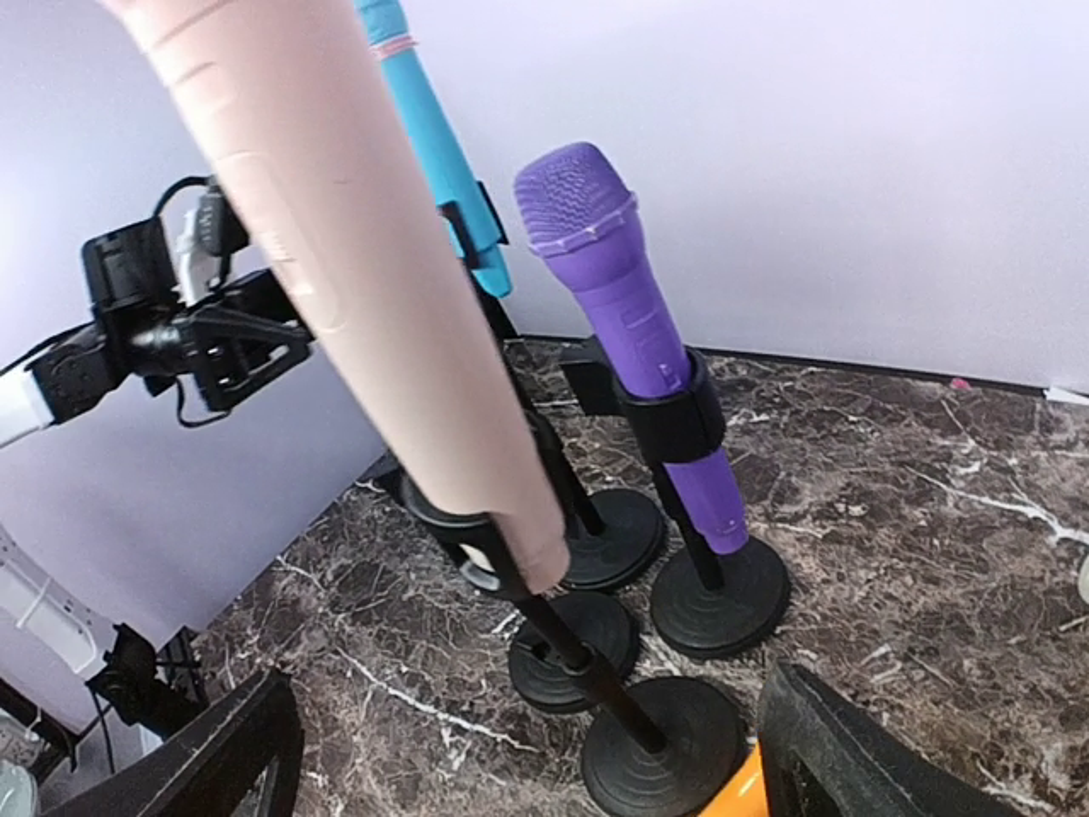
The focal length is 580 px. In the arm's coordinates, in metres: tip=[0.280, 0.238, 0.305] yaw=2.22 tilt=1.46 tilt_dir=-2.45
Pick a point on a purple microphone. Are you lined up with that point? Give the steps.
Purple microphone: at (575, 205)
Going straight down, the gripper lands: below the image
Gap right in the image: about 0.035 m
Gap up in the image: about 0.169 m
Image right, in the arm's axes = (cos(yaw), sin(yaw)) = (cos(2.22), sin(2.22)) = (-0.605, 0.797)
Image up, in the arm's axes = (-sin(yaw), cos(yaw)) = (-0.797, -0.605)
Move = gap right * image right + gap up * image up = 0.035 * (-0.605, 0.797) + 0.169 * (-0.797, -0.605) = (-0.156, -0.074) m
Goal = tip + move = (0.280, 0.238) + (-0.156, -0.074) = (0.124, 0.164) m
Length of the move = sqrt((-0.156)^2 + (-0.074)^2) = 0.173 m
Lined up (within 0.02 m)? 0.173 >= 0.02, so no
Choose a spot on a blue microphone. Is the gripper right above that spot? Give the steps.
Blue microphone: at (478, 237)
Going straight down, the gripper lands: below the image
Gap right in the image: about -0.028 m
Gap up in the image: about 0.291 m
Image right, in the arm's axes = (cos(yaw), sin(yaw)) = (cos(2.22), sin(2.22)) = (-0.605, 0.797)
Image up, in the arm's axes = (-sin(yaw), cos(yaw)) = (-0.797, -0.605)
Move = gap right * image right + gap up * image up = -0.028 * (-0.605, 0.797) + 0.291 * (-0.797, -0.605) = (-0.215, -0.198) m
Goal = tip + move = (0.280, 0.238) + (-0.215, -0.198) = (0.065, 0.040) m
Length of the move = sqrt((-0.215)^2 + (-0.198)^2) = 0.292 m
Lined up (within 0.02 m)? 0.292 >= 0.02, so no
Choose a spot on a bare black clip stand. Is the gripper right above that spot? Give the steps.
Bare black clip stand: at (664, 748)
Going straight down, the gripper lands: below the image
Gap right in the image: about -0.031 m
Gap up in the image: about 0.109 m
Image right, in the arm's axes = (cos(yaw), sin(yaw)) = (cos(2.22), sin(2.22)) = (-0.605, 0.797)
Image up, in the arm's axes = (-sin(yaw), cos(yaw)) = (-0.797, -0.605)
Move = gap right * image right + gap up * image up = -0.031 * (-0.605, 0.797) + 0.109 * (-0.797, -0.605) = (-0.068, -0.091) m
Goal = tip + move = (0.280, 0.238) + (-0.068, -0.091) = (0.212, 0.147) m
Length of the move = sqrt((-0.068)^2 + (-0.091)^2) = 0.114 m
Lined up (within 0.02 m)? 0.114 >= 0.02, so no
